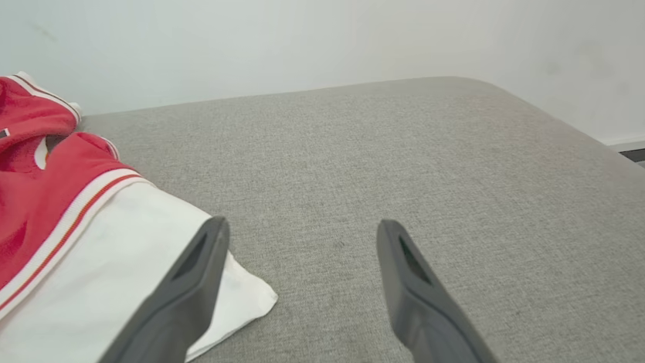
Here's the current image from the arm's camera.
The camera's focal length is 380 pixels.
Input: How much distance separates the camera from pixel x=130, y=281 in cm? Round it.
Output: about 18 cm
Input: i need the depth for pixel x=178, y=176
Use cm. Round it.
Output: about 28 cm
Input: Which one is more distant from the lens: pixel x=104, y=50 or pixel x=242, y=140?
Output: pixel x=104, y=50
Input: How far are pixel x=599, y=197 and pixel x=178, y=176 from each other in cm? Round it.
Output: about 30 cm
